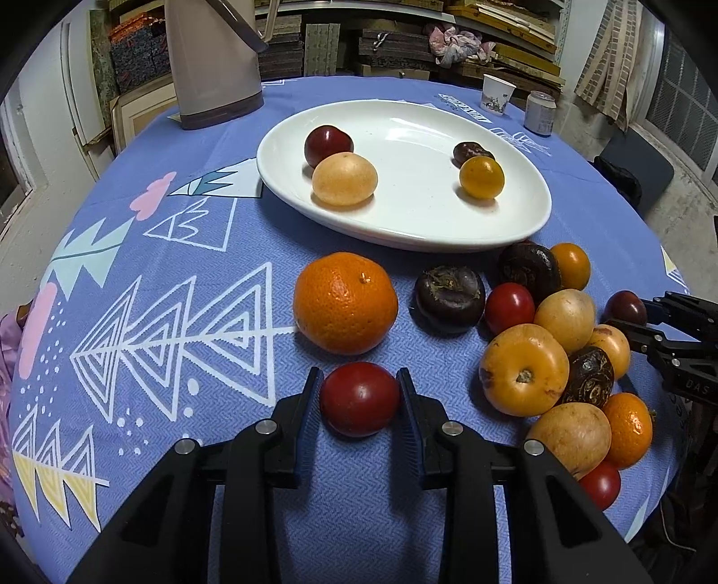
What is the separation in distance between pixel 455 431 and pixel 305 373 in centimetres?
7.8

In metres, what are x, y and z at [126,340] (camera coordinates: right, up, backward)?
(-0.148, -0.022, -0.127)

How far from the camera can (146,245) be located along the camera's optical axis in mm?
173

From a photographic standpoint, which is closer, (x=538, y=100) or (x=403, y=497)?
(x=403, y=497)

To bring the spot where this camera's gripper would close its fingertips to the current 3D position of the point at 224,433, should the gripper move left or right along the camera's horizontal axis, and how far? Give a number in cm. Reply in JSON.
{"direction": "left", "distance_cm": 6.3}

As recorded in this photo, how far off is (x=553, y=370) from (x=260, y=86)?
54.1 centimetres

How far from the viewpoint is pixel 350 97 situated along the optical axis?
0.386 meters

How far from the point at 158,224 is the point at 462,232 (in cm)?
25.0

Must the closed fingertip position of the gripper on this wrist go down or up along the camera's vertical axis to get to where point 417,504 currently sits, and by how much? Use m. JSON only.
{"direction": "down", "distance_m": 0.052}

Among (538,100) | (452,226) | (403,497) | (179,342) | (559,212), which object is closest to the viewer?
(403,497)

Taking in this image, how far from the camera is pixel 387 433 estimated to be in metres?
0.115

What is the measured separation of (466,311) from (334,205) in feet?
0.383

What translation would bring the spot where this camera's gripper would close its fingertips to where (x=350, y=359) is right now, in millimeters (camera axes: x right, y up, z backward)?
(-5, 8, -4)

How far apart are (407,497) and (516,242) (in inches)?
5.86

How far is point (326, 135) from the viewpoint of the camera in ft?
0.600

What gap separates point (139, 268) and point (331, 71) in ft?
4.590

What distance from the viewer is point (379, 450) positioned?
0.110 meters

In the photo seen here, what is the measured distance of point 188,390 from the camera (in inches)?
4.62

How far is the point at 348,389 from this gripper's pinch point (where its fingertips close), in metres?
0.028

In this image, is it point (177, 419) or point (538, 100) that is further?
point (538, 100)

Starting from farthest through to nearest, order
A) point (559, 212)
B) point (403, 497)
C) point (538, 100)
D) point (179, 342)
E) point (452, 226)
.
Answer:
1. point (538, 100)
2. point (559, 212)
3. point (452, 226)
4. point (179, 342)
5. point (403, 497)

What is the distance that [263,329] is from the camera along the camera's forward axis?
0.461ft

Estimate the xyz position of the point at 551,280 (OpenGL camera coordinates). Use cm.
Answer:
(10.7, 1.4, -12.8)

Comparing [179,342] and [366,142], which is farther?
[366,142]

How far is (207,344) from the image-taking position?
13.3cm

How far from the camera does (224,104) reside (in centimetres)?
30.9

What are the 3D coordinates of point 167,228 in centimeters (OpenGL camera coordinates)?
(-16.1, 6.5, -18.4)
